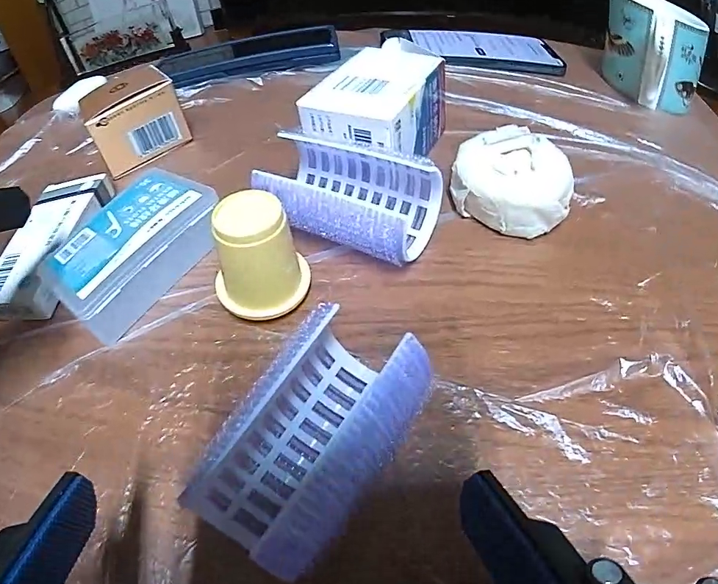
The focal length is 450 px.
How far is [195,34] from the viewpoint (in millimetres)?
1370

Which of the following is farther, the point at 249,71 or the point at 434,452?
the point at 249,71

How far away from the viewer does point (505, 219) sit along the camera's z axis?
18.4cm

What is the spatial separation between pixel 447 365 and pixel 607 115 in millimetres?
234

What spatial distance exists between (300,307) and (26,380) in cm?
12.8

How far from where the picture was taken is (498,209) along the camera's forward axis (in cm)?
18.2

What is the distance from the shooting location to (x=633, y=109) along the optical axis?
0.887 feet

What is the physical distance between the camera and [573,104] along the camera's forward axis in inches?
10.59

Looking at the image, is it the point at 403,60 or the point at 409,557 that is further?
the point at 403,60

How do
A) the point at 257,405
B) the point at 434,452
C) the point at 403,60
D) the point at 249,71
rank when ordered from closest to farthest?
1. the point at 257,405
2. the point at 434,452
3. the point at 403,60
4. the point at 249,71

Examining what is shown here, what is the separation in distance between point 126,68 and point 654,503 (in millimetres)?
1608

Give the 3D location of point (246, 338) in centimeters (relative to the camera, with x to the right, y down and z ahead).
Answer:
(-4.2, 1.7, 16.5)

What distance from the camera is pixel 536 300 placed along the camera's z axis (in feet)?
0.56

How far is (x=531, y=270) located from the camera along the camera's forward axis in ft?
0.59

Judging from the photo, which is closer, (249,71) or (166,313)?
(166,313)

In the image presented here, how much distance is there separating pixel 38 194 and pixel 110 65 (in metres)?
1.30

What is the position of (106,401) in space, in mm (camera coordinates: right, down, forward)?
(-96, 41, 151)

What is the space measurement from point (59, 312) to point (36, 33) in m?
1.73

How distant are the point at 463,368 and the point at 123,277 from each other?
0.439 ft

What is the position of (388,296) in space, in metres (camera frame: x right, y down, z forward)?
(0.011, 0.001, 0.174)

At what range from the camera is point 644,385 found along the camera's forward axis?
0.470ft

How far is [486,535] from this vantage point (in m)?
0.09

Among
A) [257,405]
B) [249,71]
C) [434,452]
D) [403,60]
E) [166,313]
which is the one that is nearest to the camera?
[257,405]
